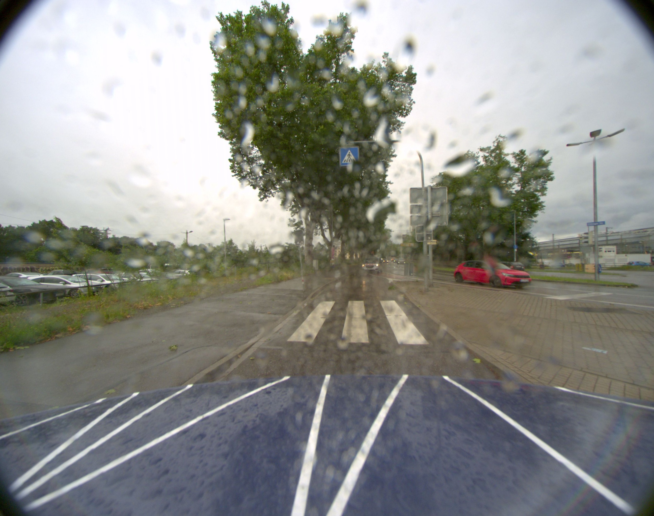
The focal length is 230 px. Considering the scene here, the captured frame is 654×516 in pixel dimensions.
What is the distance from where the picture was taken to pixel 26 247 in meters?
72.1

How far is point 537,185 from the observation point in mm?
33879

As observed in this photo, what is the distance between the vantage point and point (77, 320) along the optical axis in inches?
219

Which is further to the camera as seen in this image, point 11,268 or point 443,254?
point 443,254

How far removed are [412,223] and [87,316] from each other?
38.2 feet

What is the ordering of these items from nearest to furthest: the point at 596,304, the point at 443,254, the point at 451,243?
the point at 596,304 → the point at 451,243 → the point at 443,254

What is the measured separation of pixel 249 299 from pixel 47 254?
3814 inches

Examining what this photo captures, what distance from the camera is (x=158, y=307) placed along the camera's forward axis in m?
7.27

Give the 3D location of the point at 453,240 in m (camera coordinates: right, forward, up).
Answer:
(31.24, 57.47, 4.98)

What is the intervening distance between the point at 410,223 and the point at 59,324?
11836 millimetres

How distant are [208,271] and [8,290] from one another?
10083 millimetres

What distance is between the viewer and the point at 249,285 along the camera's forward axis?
13.0 meters

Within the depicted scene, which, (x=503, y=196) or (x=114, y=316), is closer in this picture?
(x=114, y=316)

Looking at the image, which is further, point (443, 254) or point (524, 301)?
point (443, 254)

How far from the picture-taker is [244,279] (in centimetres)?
1668

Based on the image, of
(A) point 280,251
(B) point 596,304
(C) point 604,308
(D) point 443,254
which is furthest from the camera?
(D) point 443,254

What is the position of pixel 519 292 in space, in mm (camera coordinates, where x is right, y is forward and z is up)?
(8283, 9961, -1366)

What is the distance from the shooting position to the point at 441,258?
7150 centimetres

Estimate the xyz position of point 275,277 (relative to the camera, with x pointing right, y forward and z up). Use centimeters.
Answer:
(-331, 1432, -107)

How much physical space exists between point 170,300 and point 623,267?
227 feet

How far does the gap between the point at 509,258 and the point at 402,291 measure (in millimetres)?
40285

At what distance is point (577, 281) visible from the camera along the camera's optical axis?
1400 centimetres

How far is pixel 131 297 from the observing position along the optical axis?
339 inches
